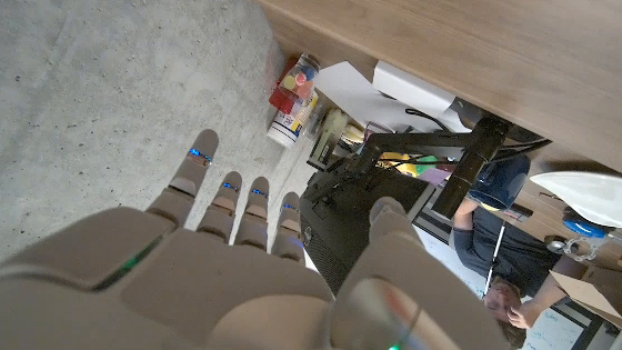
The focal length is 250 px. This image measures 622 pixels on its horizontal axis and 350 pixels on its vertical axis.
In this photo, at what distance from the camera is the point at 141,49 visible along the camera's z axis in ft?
1.27

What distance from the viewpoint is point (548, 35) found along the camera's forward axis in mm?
236

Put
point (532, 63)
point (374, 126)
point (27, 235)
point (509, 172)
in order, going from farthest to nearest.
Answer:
point (374, 126)
point (509, 172)
point (27, 235)
point (532, 63)

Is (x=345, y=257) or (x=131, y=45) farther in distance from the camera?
(x=345, y=257)

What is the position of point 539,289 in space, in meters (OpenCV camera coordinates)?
(1.062, 0.497, 1.180)

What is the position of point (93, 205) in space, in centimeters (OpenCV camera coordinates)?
(-39.7, 5.1, 42.7)

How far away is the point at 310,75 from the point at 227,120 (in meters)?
0.25

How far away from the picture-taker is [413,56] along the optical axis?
0.36 meters

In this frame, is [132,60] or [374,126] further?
[374,126]

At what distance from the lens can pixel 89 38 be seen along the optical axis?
32.1 cm

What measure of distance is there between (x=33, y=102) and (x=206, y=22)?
0.29 metres

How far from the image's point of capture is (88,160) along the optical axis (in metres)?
0.39

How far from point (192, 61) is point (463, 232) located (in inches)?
60.38

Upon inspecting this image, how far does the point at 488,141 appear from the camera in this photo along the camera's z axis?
0.42m

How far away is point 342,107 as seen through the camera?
2.866ft

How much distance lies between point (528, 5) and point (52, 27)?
1.617ft

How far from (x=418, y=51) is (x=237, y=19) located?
1.291 ft

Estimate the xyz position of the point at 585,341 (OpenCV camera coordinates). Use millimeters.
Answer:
(1629, 919, 1502)

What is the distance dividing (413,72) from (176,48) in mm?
405

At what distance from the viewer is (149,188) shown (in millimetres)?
529

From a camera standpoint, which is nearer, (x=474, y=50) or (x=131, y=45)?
(x=474, y=50)

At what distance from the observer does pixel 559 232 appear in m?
0.81

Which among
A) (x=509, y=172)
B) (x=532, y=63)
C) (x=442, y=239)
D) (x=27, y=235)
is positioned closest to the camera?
(x=532, y=63)
